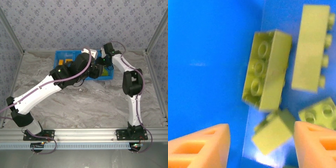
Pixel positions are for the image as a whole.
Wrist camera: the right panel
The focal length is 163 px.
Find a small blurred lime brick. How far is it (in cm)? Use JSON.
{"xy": [273, 132], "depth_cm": 12.8}
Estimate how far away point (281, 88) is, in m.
0.143
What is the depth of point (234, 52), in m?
0.125
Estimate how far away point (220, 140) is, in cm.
7.4
